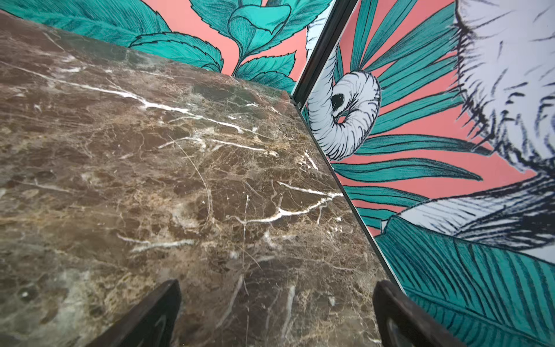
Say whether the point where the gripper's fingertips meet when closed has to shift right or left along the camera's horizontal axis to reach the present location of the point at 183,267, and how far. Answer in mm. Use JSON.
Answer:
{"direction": "left", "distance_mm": 79}

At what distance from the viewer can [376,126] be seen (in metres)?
0.355

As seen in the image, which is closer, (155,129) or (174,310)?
(174,310)

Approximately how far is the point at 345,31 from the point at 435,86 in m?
0.244

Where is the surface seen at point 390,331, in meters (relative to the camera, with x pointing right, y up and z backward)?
(0.048, -0.060, -0.081)

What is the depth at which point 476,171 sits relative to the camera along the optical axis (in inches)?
9.31

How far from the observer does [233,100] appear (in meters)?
0.362

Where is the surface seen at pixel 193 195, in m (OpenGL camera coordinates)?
(-0.090, -0.016, -0.215)

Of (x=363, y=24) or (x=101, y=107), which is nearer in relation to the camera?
(x=101, y=107)

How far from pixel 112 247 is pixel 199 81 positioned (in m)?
0.298

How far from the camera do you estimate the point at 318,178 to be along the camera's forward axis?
32.1 centimetres

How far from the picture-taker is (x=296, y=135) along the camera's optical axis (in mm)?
377

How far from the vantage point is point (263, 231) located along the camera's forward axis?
0.727ft

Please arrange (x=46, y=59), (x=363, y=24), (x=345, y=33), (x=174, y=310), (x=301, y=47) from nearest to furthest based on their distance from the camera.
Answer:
(x=174, y=310) < (x=46, y=59) < (x=363, y=24) < (x=345, y=33) < (x=301, y=47)

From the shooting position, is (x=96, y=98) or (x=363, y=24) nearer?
(x=96, y=98)

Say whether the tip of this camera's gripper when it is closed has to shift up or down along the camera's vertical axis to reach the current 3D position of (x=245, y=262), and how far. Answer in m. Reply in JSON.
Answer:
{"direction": "down", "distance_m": 0.027}

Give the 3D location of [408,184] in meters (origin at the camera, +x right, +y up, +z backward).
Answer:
(0.208, -0.007, -0.304)

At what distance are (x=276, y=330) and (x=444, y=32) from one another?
40.3cm

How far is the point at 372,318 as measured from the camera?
208mm

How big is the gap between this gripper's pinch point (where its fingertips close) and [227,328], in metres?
0.094

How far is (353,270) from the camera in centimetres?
23.7

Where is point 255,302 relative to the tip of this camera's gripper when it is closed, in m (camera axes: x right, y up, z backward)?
(-0.016, -0.053, -0.080)

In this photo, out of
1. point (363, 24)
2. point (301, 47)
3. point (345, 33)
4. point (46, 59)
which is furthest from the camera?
point (301, 47)

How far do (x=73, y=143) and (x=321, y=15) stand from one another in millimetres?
484

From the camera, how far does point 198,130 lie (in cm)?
28.0

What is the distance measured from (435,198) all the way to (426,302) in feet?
0.461

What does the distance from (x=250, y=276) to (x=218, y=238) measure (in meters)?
0.046
